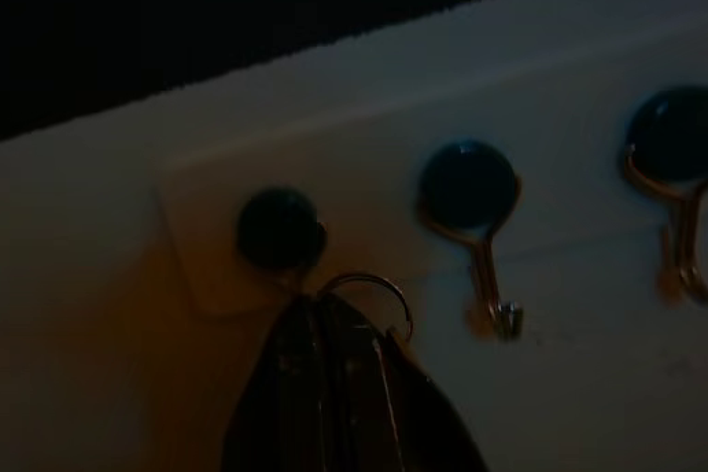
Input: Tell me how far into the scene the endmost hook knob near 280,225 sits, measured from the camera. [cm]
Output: 13.6
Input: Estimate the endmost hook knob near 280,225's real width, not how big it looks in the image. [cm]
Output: 2.1
